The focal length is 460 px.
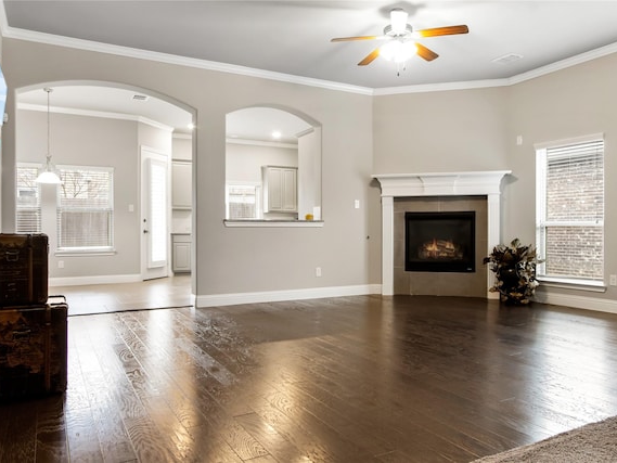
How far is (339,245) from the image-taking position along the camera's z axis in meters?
6.31

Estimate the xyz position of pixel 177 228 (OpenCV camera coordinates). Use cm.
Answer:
(-273, -7, 965)

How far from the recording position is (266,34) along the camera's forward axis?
15.3 feet

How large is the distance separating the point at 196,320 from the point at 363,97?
385 centimetres

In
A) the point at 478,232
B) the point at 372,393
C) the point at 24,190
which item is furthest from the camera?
the point at 24,190

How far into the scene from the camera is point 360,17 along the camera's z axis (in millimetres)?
4267

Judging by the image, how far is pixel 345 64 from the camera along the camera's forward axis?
5.49m

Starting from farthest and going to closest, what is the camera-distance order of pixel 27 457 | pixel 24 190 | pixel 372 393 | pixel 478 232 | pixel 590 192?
pixel 24 190 → pixel 478 232 → pixel 590 192 → pixel 372 393 → pixel 27 457

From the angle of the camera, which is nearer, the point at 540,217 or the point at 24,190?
the point at 540,217

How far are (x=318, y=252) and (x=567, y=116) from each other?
3482 mm

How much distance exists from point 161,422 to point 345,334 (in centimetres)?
204

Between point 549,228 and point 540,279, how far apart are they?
647 mm

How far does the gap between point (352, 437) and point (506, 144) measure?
5.19 meters

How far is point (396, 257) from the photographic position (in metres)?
6.44

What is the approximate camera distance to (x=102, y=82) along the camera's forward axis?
16.5ft

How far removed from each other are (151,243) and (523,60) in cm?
680

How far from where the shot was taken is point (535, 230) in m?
5.71

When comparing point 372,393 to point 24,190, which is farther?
point 24,190

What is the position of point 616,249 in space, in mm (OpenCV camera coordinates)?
(3340, 200, 4852)

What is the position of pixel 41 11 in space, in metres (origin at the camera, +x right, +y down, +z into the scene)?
(-2.37, -1.96, 4.17)

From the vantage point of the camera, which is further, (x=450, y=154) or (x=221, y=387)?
(x=450, y=154)

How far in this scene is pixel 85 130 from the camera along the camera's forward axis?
7.98m

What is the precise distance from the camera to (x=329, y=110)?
246 inches
